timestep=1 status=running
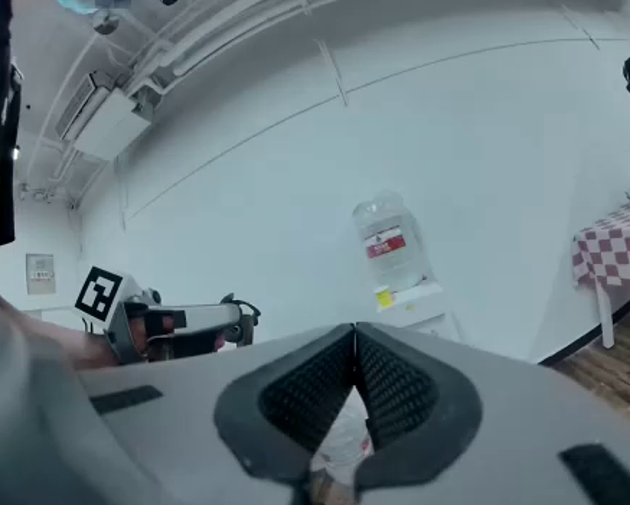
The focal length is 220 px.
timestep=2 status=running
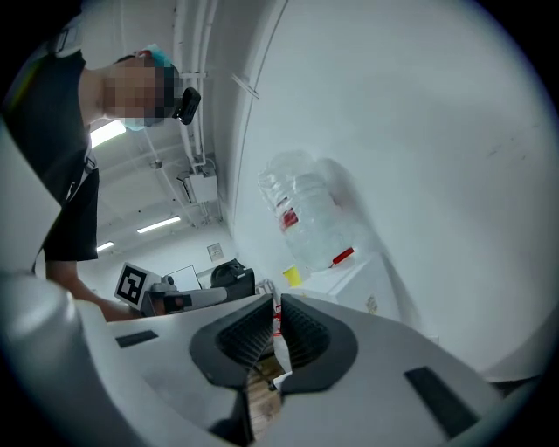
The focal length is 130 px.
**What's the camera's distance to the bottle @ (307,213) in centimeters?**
44cm.

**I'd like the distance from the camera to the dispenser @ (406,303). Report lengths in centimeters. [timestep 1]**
86cm.

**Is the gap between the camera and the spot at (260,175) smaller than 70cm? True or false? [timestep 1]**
False.

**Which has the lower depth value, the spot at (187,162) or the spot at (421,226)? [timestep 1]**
The spot at (421,226).

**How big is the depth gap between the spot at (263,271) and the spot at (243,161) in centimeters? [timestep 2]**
72cm.

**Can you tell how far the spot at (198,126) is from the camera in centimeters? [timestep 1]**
173cm.

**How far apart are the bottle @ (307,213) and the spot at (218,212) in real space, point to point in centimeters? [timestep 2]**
443cm.

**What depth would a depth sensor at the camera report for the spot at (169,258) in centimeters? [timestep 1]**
184cm.

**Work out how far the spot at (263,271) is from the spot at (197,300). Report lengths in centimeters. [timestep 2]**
204cm.

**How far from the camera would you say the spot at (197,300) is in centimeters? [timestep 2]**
17cm.

